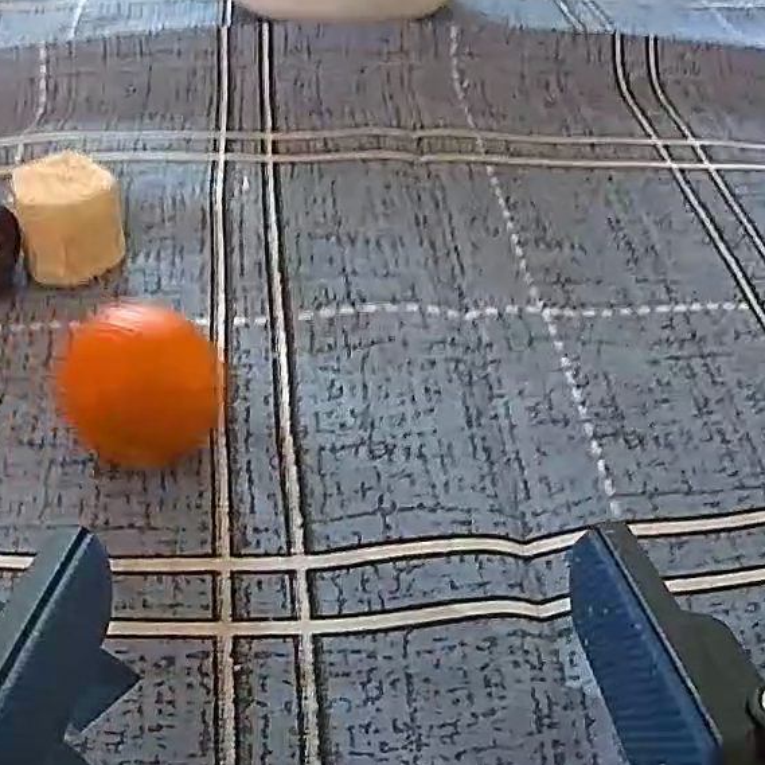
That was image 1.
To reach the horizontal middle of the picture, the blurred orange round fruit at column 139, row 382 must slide right.
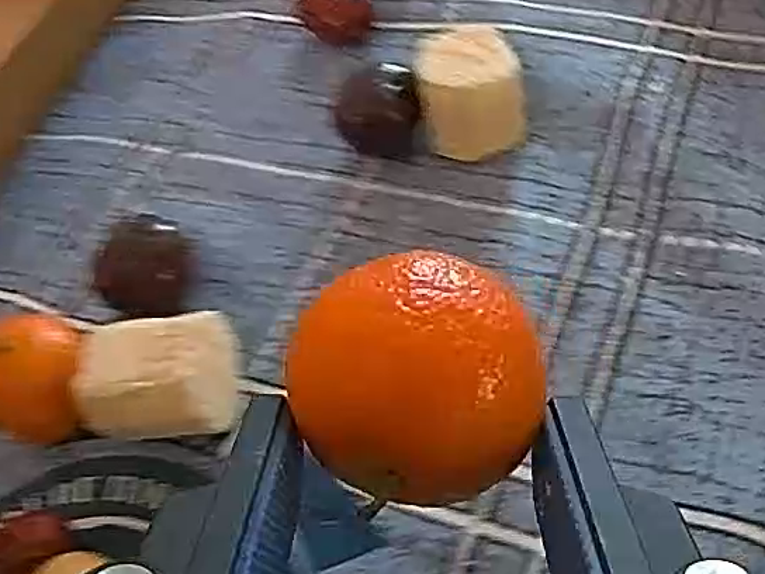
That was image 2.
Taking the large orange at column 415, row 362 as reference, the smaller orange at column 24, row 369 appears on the left side in the photo.
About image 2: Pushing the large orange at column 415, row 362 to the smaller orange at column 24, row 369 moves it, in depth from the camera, farther
